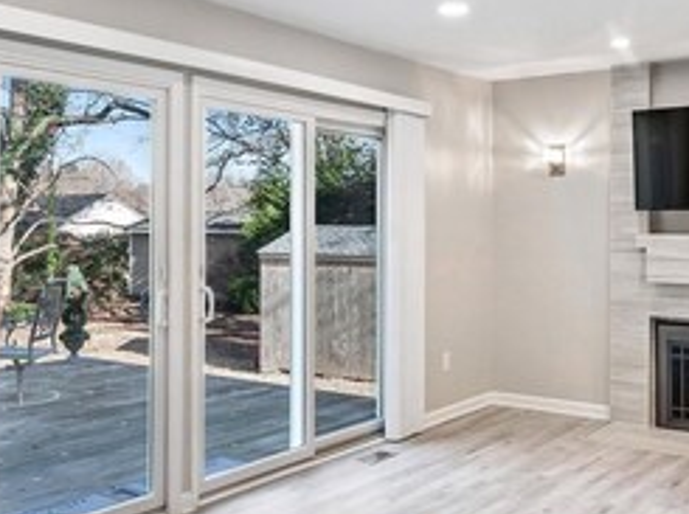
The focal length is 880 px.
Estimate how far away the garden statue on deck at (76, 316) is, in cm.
378.5
